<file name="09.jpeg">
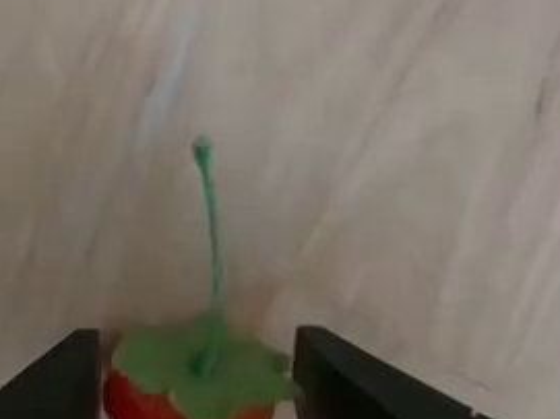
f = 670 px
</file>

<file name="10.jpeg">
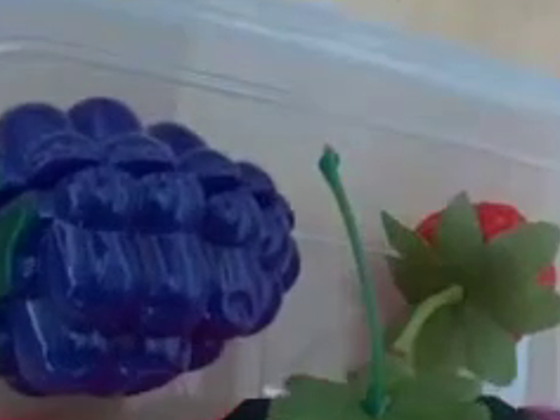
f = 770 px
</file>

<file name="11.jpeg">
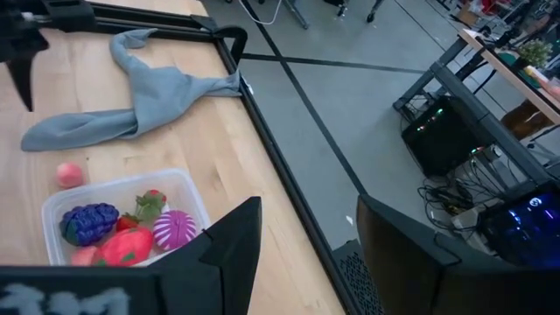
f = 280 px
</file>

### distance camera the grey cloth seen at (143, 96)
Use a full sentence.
The grey cloth seen at (143, 96) sits 19.0 inches from the camera.

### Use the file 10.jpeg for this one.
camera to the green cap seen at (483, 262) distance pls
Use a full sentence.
The z-distance from the camera to the green cap seen at (483, 262) is 5.8 inches.

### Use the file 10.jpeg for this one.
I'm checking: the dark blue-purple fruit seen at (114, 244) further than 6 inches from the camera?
no

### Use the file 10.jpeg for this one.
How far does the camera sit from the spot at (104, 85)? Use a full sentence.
The depth of the spot at (104, 85) is 6.4 inches.

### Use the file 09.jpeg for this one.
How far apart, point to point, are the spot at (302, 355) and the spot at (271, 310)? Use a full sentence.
The spot at (302, 355) and the spot at (271, 310) sit about 0.7 inches from each other.

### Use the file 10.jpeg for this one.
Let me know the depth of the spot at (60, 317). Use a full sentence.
Measured from the camera, the spot at (60, 317) is 4.2 inches away.

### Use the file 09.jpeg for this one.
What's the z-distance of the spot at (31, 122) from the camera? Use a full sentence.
The z-distance from the camera to the spot at (31, 122) is 4.0 inches.

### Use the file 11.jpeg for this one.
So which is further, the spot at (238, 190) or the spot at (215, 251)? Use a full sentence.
For the spot at (238, 190) versus the spot at (215, 251), the deeper object is the spot at (238, 190).

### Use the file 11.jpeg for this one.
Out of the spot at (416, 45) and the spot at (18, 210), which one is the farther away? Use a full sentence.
As for the spot at (416, 45) and the spot at (18, 210), the farther away is the spot at (416, 45).

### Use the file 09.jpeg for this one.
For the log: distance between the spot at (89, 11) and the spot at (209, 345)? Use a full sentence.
A straight line from the spot at (89, 11) to the spot at (209, 345) would be 2.2 inches long.

